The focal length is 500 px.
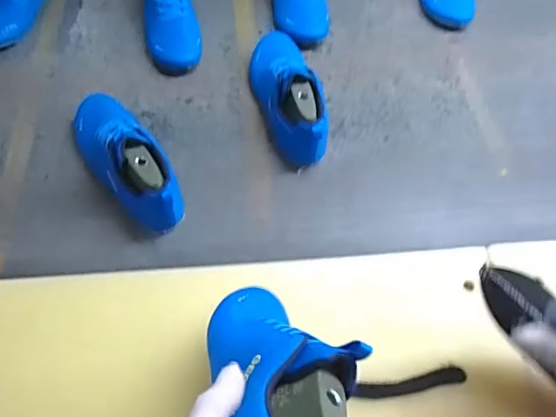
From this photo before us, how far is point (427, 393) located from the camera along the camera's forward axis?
0.508 meters

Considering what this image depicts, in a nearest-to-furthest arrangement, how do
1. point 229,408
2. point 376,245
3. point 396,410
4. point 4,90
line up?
point 229,408 < point 396,410 < point 376,245 < point 4,90

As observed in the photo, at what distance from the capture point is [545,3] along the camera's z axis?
1.000 m

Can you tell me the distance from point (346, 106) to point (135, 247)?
393 millimetres

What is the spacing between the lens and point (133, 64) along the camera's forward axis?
87.2 centimetres

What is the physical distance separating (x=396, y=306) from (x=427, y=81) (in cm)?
43.3

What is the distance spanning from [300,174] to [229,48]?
30.8cm

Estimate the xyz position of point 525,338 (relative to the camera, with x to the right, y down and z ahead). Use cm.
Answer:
(19.5, 10.3, 39.6)

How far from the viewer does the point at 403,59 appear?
33.68 inches

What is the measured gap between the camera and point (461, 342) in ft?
1.732

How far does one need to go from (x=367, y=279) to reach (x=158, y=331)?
0.265m

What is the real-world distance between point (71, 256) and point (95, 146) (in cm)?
16.6

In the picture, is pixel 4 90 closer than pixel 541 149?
No

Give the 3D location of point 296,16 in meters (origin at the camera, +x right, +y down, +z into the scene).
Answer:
(0.032, -0.340, 0.883)

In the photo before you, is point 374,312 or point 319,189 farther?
point 319,189

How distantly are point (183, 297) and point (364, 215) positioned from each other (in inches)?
10.51

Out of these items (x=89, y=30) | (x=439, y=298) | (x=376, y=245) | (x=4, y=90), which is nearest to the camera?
(x=439, y=298)

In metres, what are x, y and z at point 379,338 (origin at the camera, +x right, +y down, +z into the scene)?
(0.112, 0.145, 0.556)

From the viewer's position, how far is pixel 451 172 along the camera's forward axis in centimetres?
72.1

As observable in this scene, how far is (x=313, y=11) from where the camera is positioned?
0.886 meters

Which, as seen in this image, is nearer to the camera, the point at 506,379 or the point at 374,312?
the point at 506,379

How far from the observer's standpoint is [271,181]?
720mm

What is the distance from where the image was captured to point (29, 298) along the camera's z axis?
0.584 metres
